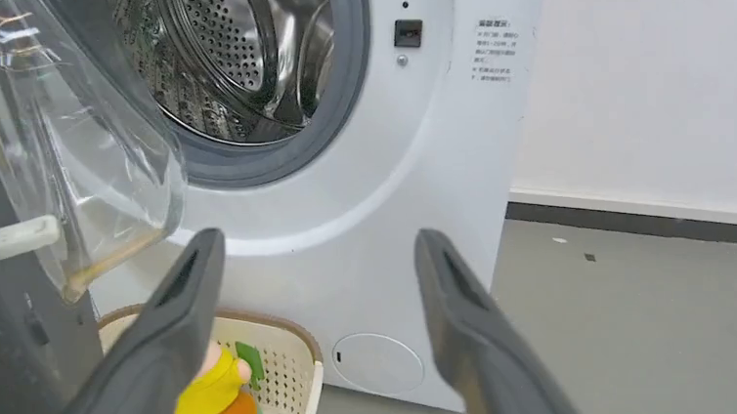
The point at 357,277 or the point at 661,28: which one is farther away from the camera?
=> the point at 661,28
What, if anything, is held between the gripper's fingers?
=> Nothing.
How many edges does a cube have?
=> Twelve edges.
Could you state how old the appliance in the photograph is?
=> The age of the appliance cannot be determined from the photograph.
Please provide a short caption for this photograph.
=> A robot gripper faces a white front-loading washing machine with its door open and a cream basket below.
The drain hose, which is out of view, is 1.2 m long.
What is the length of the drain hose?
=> The drain hose is 1.2 m long.
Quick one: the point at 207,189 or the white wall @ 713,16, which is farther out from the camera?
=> the white wall @ 713,16
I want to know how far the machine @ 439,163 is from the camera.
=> around 17.3 inches
